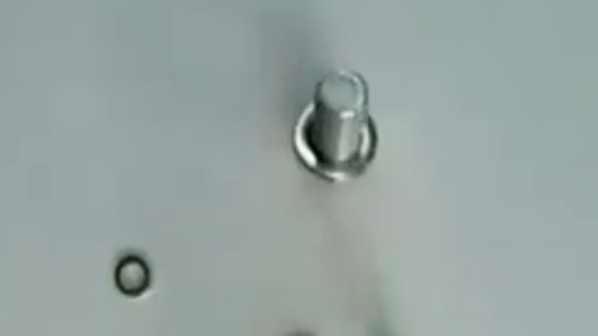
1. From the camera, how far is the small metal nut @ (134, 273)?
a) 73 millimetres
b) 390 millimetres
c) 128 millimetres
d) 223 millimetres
d
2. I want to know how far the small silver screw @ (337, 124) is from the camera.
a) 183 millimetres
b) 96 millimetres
a
